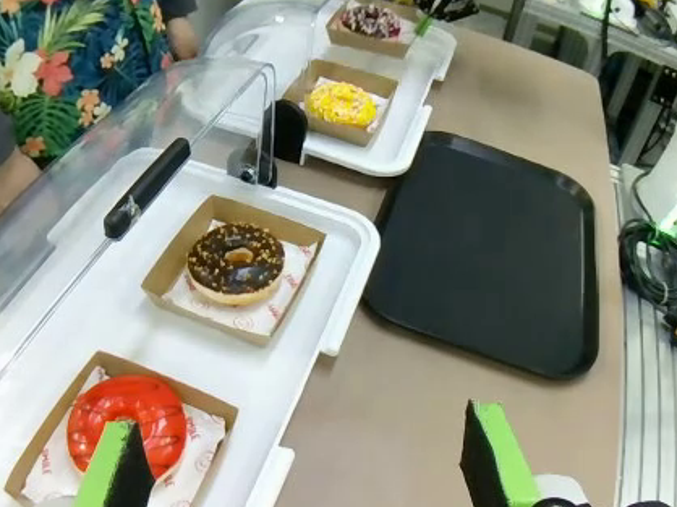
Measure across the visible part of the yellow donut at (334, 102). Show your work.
Actual span: about 8.9 cm
Edge pixels: (306, 97), (374, 108)
Span in pixels = sqrt((374 - 306)^2 + (108 - 97)^2) = 69 px
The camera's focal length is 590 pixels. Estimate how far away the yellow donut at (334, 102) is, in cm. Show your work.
Depth = focal length * actual span / span in pixels = 590 * 8.9 / 69 = 76.1 cm
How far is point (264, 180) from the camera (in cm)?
61.8
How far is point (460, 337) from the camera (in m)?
0.55
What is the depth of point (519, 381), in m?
0.52
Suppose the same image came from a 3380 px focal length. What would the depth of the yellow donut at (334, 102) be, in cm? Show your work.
Depth = focal length * actual span / span in pixels = 3380 * 8.9 / 69 = 436.0 cm
